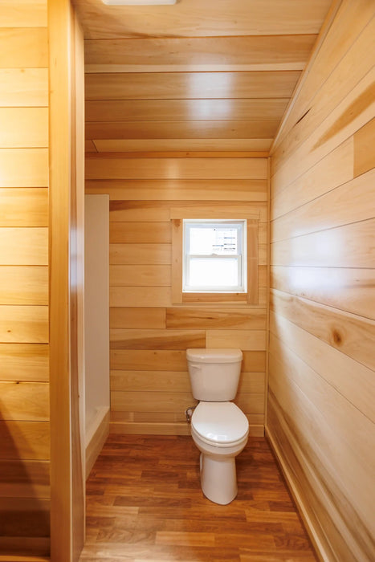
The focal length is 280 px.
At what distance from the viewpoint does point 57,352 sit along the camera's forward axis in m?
1.18

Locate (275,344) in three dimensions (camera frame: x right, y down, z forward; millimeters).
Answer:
(634, 457, 2039)

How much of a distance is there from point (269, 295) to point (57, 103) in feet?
5.81

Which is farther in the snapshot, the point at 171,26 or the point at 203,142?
the point at 203,142

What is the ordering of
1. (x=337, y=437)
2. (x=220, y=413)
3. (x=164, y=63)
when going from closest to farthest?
(x=337, y=437), (x=164, y=63), (x=220, y=413)

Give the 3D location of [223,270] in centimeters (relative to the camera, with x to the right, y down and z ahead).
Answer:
(30, -9, 233)

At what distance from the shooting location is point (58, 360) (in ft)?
3.89

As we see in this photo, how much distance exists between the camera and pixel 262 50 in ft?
4.50

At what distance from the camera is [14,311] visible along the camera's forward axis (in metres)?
1.24

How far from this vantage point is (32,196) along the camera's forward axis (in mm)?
1223

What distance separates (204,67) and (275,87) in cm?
42

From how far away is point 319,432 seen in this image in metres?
1.29

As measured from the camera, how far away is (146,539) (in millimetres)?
1386

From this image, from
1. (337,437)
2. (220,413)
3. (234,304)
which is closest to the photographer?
(337,437)

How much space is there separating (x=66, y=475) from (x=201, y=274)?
158 centimetres

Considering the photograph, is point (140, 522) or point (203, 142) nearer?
point (140, 522)

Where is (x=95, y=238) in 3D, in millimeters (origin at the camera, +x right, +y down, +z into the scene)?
(-727, -338, 2215)

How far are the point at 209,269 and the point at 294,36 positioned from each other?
1495 mm

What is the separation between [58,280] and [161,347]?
4.05ft

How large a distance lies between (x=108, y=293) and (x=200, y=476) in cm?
142

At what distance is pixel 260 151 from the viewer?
7.06 ft

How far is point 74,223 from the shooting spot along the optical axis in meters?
1.23
